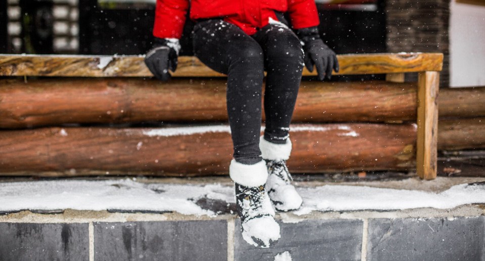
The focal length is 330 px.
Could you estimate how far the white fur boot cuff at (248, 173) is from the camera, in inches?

Approximately 46 in.

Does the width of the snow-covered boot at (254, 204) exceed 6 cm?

Yes

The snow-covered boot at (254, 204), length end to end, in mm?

Estimated 304 mm.

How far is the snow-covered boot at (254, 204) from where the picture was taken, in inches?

I'd estimate 48 in.

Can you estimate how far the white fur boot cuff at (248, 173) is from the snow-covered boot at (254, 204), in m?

I'd say 0.12 m.

